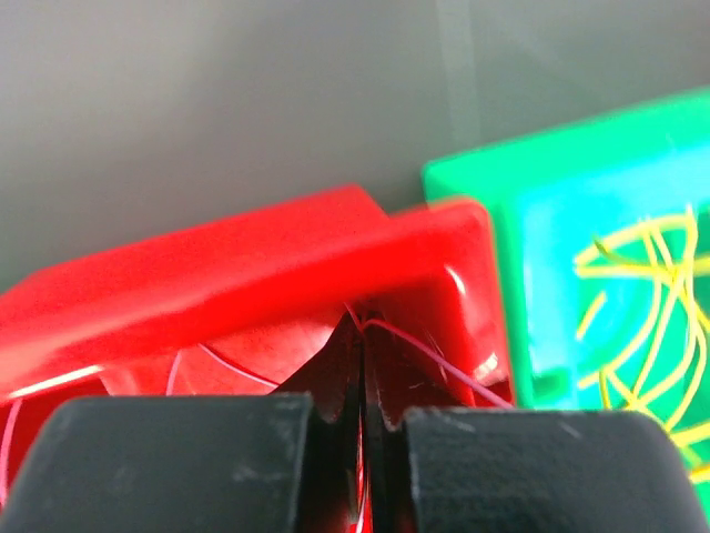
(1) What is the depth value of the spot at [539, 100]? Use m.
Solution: 0.14 m
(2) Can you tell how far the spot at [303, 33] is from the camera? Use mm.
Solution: 118 mm
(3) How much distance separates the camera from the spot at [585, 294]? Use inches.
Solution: 6 in
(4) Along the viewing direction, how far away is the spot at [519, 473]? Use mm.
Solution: 30 mm
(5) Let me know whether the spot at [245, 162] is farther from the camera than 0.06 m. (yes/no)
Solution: yes
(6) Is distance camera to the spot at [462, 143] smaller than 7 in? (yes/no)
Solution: yes
